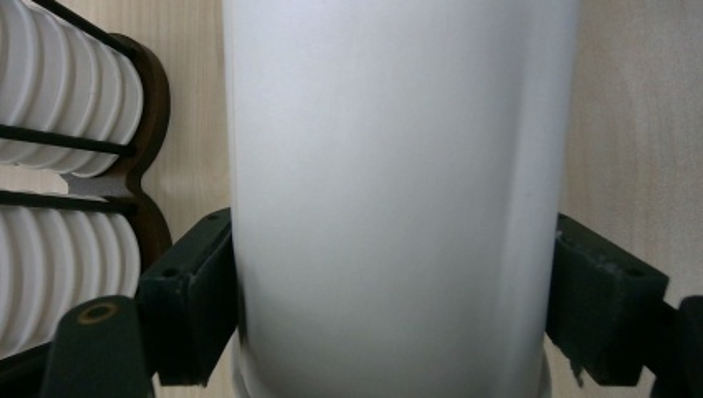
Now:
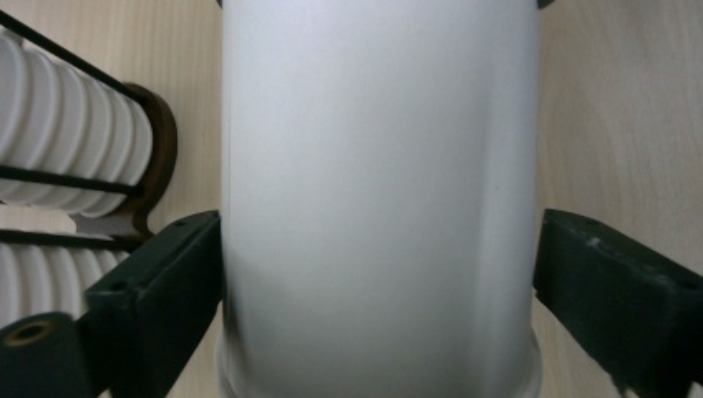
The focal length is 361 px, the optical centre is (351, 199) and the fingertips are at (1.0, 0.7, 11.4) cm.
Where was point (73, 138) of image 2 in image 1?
[57, 93]
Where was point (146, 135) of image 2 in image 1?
[136, 90]
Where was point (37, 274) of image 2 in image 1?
[27, 236]
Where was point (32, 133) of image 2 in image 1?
[11, 87]
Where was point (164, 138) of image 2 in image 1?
[156, 94]
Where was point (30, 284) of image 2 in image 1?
[21, 247]
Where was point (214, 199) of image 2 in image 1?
[210, 161]
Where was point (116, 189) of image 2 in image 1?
[108, 149]
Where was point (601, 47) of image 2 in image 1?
[631, 0]
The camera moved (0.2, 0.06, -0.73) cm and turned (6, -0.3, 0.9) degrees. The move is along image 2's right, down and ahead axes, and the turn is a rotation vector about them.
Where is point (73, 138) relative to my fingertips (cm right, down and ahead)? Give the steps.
Same point in image 1: (57, 93)
Lens distortion: small
With the camera's turn undone = (57, 93) rotated by (-6, 0.3, -0.9) degrees = (66, 138)
Disparity in x = 66 - 73 = -7 px, too small to triangulate
Estimated depth ≈ 19.0 cm
Right of the camera ≈ -14.8 cm
Down from the camera ≈ -3.3 cm
Offset = (right, down, depth) - fingertips = (-14.8, -3.3, 19.0) - (1.0, 0.7, 11.4) = (-15.8, -4.0, 7.6) cm
Would the fingertips close on that exact spot? no
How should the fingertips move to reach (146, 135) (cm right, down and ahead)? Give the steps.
Same point in image 1: (136, 90)
Lens distortion: small
With the camera's turn undone = (136, 90) rotated by (-6, 0.3, -0.9) degrees = (143, 134)
Disparity in x = 143 - 146 = -3 px, too small to triangulate
Estimated depth ≈ 23.0 cm
Right of the camera ≈ -13.2 cm
Down from the camera ≈ -4.2 cm
Offset = (right, down, depth) - fingertips = (-13.2, -4.2, 23.0) - (1.0, 0.7, 11.4) = (-14.2, -4.9, 11.6) cm
Would the fingertips close on that exact spot? no
